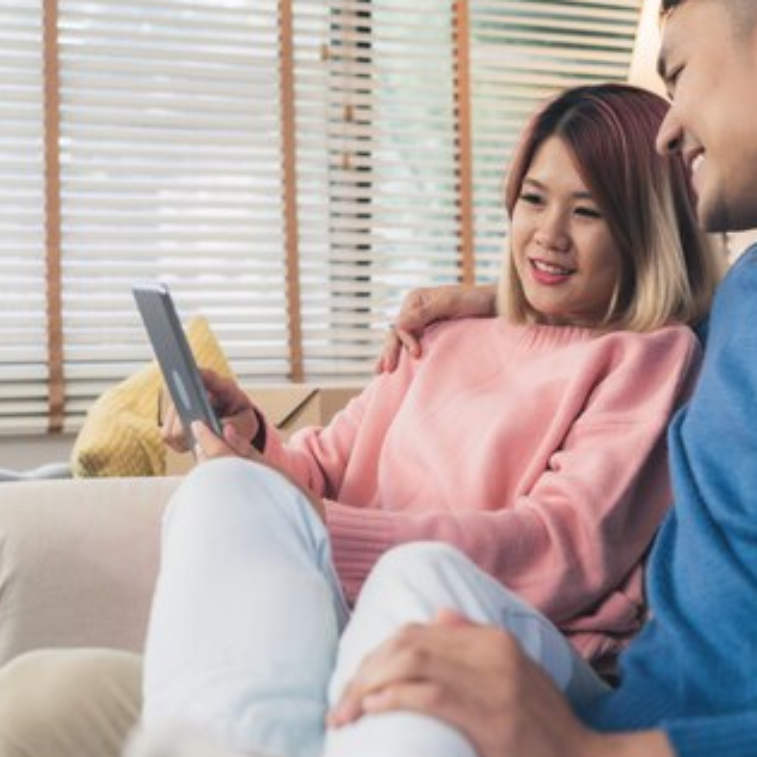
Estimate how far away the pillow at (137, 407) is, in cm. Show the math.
Edge pixels: (204, 318), (101, 477)
Real span ≈ 33.6 cm
Apparent span = √((204 − 101)² + (477 − 318)²) = 189 px
Focal length ≈ 1370 px
Distance from the camera = focal length × real span ÷ apparent span = 1370 × 33.6 ÷ 189 = 243.6 cm
